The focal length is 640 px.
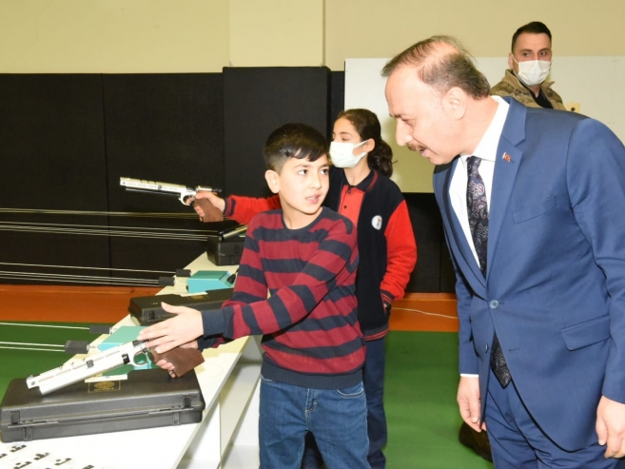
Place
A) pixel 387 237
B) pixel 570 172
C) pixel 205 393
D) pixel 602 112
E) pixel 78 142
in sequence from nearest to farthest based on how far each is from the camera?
pixel 570 172, pixel 205 393, pixel 387 237, pixel 602 112, pixel 78 142

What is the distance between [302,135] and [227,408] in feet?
4.75

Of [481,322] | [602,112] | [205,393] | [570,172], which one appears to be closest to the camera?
[570,172]

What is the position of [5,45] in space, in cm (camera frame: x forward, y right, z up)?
(583, -284, 175)

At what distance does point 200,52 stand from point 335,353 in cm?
447

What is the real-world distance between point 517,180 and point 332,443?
3.19 ft

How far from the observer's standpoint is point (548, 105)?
316 cm

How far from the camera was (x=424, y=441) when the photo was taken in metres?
3.12

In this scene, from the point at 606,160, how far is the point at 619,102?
4.02 metres

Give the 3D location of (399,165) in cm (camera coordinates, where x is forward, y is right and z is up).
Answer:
(509, 69, 55)

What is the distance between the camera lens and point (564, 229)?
4.37 feet

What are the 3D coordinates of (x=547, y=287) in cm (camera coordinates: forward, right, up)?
(137, 50, -11)

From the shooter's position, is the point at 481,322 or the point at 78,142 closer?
the point at 481,322

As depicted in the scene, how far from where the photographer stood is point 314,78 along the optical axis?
5.10 meters

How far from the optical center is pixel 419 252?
18.5 ft

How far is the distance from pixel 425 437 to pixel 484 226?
200 centimetres

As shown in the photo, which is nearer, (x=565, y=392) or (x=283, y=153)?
(x=565, y=392)

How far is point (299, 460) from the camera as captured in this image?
1.94 m

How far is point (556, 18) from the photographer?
5403 mm

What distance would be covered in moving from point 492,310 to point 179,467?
142cm

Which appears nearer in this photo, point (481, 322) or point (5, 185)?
point (481, 322)

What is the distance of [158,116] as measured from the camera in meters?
5.61

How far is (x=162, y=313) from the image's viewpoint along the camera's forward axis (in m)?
2.50
